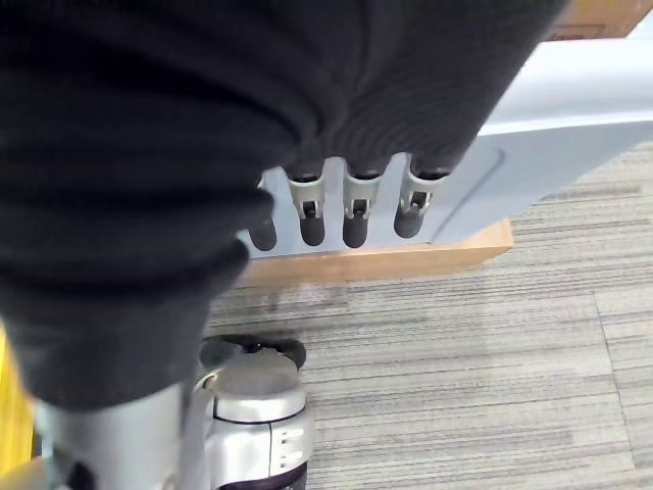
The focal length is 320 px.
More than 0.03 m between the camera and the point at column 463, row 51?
Yes.
